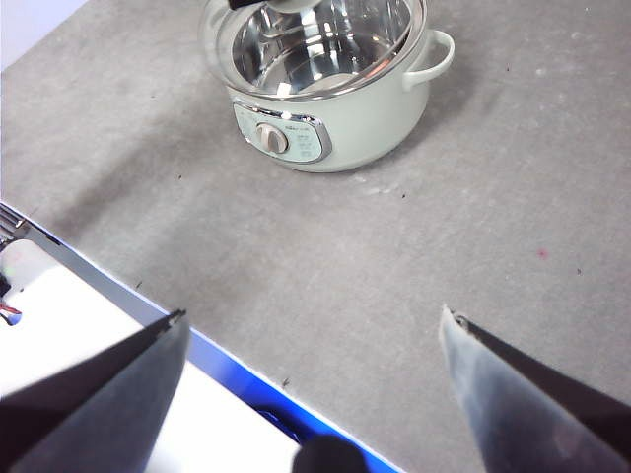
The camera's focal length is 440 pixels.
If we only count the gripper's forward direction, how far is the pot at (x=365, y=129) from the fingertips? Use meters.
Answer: ~0.370 meters
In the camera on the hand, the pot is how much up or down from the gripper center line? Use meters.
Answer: 0.006 meters up
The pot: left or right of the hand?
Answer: right
